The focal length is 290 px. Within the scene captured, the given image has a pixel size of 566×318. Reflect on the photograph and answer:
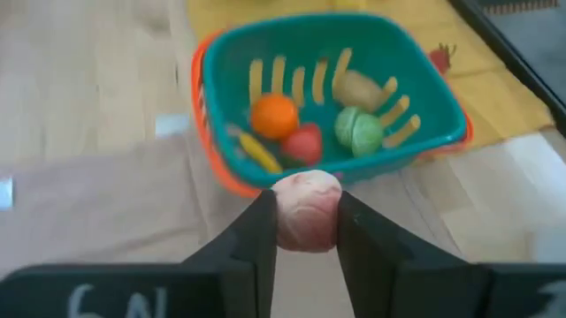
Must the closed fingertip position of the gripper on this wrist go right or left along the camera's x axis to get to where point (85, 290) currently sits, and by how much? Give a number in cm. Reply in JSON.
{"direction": "left", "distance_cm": 3.5}

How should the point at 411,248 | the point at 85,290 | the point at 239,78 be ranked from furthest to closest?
the point at 239,78
the point at 411,248
the point at 85,290

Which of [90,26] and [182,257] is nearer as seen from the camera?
[182,257]

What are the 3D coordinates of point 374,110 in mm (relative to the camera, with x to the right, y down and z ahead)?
(105, -55, 330)

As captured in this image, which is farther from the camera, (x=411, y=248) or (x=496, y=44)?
(x=496, y=44)

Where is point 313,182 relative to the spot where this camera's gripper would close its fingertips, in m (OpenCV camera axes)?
(-0.001, -0.011, -0.017)

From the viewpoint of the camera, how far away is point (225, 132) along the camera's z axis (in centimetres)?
22.1

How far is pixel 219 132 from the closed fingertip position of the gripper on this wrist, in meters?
0.130

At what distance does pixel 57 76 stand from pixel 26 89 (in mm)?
33

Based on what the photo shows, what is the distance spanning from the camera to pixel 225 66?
26.9 centimetres

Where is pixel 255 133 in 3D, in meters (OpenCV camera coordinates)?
(-0.029, -0.027, 0.312)

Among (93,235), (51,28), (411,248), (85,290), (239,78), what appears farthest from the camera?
(51,28)

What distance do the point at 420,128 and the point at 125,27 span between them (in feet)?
1.253

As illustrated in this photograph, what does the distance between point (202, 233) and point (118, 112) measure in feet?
0.551

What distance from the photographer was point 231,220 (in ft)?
0.903

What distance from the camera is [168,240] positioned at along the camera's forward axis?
0.842 feet

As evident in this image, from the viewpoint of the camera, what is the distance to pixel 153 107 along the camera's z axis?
323 millimetres

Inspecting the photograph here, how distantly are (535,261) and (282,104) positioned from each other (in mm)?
303

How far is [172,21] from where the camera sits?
0.388 metres

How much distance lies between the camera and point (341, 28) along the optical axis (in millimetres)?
296

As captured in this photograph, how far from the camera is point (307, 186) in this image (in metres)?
0.091

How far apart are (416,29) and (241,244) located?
1.598 feet

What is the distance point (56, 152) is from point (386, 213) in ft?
1.114

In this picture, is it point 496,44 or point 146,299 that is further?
point 496,44

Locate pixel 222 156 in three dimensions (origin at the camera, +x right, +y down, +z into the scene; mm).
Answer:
(-44, -2, 216)

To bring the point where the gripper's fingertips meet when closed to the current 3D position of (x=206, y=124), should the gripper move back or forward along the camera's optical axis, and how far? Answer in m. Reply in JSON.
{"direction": "forward", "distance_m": 0.125}

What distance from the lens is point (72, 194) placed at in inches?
10.35
